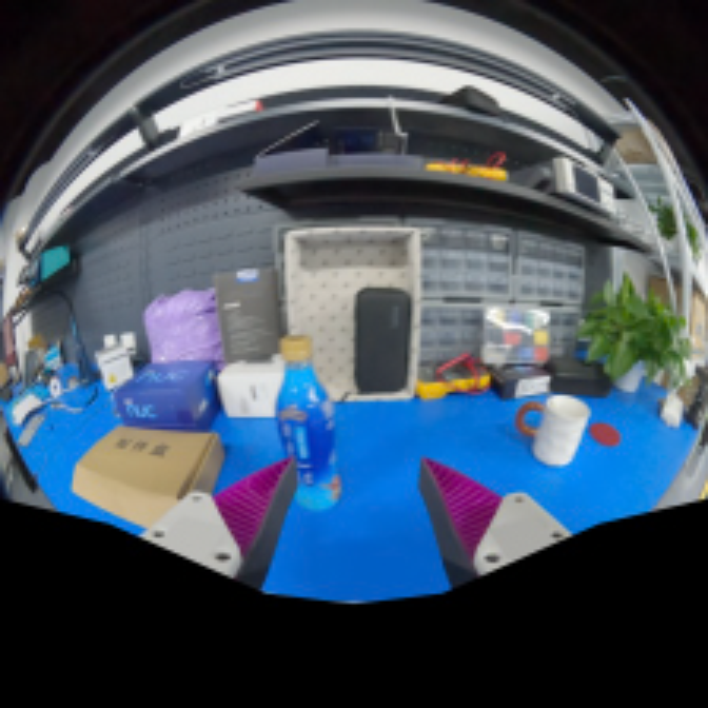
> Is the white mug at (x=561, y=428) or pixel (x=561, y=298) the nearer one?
white mug at (x=561, y=428)
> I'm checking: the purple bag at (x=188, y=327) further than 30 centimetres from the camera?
Yes
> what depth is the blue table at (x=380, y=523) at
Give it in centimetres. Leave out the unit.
28.7
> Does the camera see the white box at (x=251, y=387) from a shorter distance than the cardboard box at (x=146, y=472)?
No
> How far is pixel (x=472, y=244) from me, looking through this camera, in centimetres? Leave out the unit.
55.2
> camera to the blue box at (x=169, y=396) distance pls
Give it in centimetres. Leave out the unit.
40.2
